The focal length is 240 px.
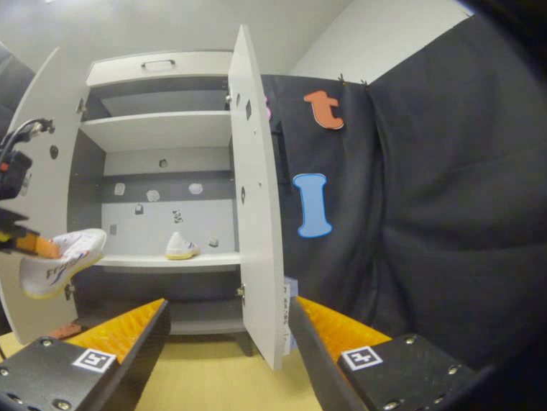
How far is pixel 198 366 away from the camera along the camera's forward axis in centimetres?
41.3

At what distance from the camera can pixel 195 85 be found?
0.626 metres

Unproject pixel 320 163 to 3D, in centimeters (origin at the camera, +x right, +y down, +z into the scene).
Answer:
(22.7, -22.2, 104.6)

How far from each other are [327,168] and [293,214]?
30.3cm

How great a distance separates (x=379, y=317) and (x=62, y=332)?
1407mm

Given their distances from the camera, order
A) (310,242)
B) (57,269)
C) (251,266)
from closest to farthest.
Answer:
(57,269) → (251,266) → (310,242)

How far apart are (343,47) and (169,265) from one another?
202.0 centimetres

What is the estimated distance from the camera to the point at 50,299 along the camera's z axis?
0.278 m

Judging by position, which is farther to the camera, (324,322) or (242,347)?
(242,347)

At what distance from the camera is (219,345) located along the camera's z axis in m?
0.540

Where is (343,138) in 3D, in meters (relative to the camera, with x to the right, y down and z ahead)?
(0.368, -0.381, 1.097)

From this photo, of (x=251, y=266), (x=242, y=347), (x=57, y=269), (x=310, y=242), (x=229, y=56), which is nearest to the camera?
(x=57, y=269)

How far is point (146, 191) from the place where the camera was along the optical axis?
746 millimetres

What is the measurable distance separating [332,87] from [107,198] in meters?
1.314

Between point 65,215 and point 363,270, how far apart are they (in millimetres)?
1229

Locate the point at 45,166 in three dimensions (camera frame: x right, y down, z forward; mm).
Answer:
(-495, -104, 311)

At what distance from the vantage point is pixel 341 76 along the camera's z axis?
3.903ft

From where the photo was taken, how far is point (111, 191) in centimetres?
69.8

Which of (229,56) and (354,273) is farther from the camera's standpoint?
(354,273)

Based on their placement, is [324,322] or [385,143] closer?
[324,322]

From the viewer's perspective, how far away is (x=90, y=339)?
6.7cm

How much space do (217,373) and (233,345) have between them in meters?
0.158

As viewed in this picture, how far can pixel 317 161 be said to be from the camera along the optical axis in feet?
3.425
